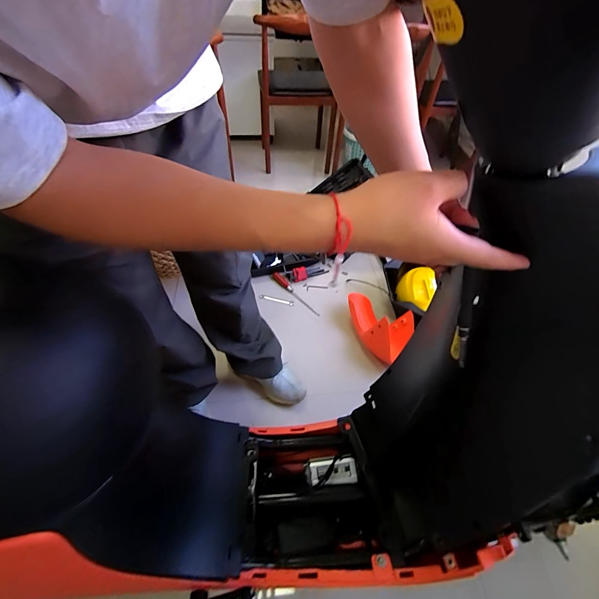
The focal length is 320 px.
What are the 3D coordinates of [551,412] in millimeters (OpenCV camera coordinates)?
(333, 149, 431)

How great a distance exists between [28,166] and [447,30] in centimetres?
27.2

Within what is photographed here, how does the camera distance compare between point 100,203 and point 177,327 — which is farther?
point 177,327

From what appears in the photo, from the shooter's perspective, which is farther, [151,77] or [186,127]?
[186,127]

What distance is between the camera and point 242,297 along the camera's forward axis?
785mm

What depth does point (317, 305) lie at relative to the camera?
4.008 feet

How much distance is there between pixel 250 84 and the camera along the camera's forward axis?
1.65 metres

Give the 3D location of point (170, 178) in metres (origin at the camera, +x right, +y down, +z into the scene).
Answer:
(-0.100, -0.093, 0.244)

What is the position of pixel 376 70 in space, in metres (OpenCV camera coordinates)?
(0.078, -0.232, 0.323)

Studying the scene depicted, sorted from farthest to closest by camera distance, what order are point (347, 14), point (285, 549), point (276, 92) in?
1. point (276, 92)
2. point (285, 549)
3. point (347, 14)

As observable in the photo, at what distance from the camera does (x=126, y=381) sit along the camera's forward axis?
502mm

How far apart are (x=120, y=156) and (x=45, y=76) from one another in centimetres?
6.9

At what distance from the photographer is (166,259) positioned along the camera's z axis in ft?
3.14

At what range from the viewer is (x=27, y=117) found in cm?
19.2

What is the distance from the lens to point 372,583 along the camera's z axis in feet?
1.70

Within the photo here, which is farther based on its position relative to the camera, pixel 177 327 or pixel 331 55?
pixel 177 327

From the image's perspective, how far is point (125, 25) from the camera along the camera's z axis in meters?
0.20

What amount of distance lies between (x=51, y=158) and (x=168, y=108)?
29.8 centimetres

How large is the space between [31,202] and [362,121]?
32.1 cm

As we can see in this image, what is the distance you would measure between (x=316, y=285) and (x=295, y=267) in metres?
0.11

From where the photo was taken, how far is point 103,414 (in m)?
0.45

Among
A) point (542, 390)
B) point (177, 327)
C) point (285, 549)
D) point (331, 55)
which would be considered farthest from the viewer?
point (177, 327)

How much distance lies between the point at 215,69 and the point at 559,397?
2.209 feet
